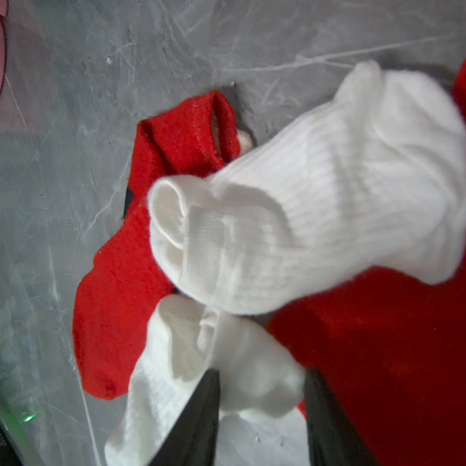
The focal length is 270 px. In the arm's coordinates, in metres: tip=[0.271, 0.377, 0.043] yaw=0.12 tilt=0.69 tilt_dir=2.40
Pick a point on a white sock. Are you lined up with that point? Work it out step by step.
White sock: pixel (231, 361)
Going straight down, the gripper lands at: (255, 383)
Error right in the picture ≈ -0.008 m
Error up in the picture ≈ 0.007 m
Picture right, in the arm's axes = (cos(yaw), sin(yaw)) = (cos(0.12), sin(0.12)) = (0.993, 0.120)
Picture up, in the arm's axes = (-sin(yaw), cos(yaw)) = (-0.120, 0.993)
Move = error right × picture right + error up × picture up = -0.008 × (0.993, 0.120) + 0.007 × (-0.120, 0.993) = (-0.009, 0.006) m
New position = tip + move = (0.271, 0.377) + (-0.009, 0.006) = (0.262, 0.383) m
Length of the move = √((-0.009)² + 0.006²) = 0.011 m
Lined up (within 0.02 m)? 0.011 < 0.02, so yes
